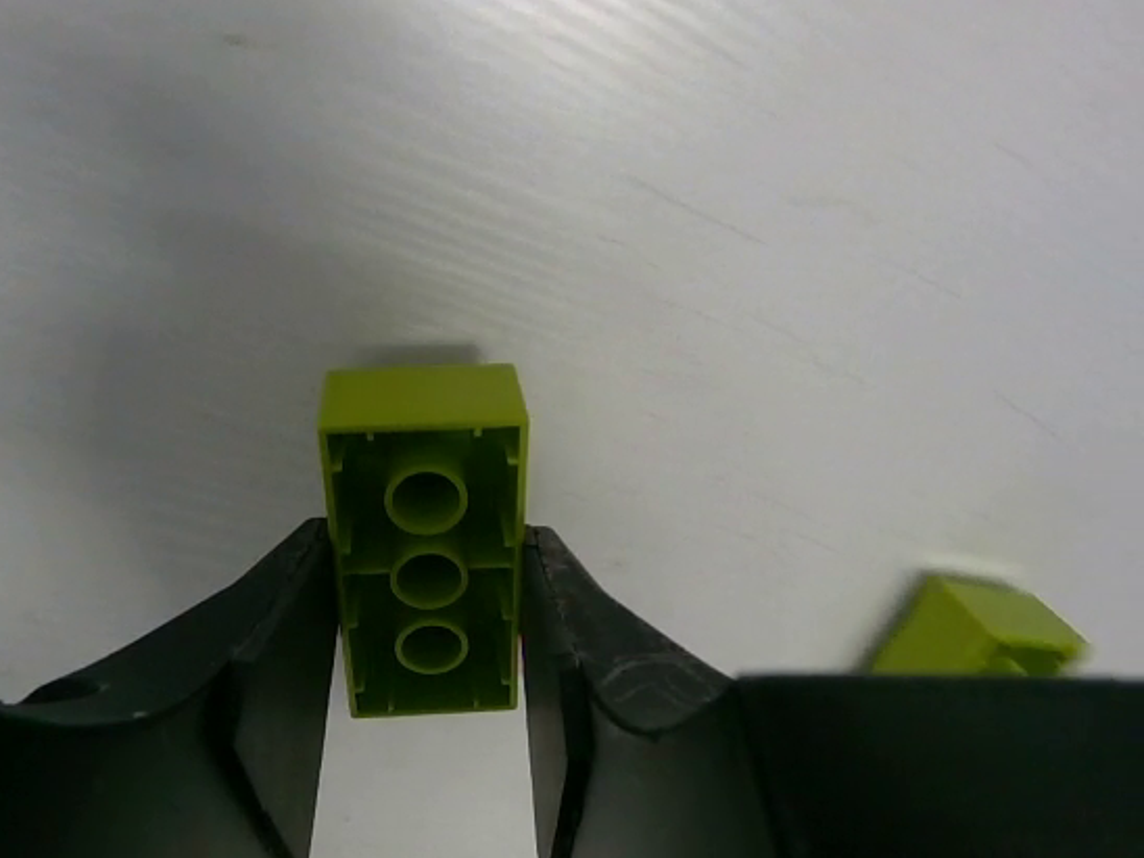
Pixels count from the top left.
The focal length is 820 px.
- Any idea how wide the light green brick at <424, 443> is in cm?
= 3.0
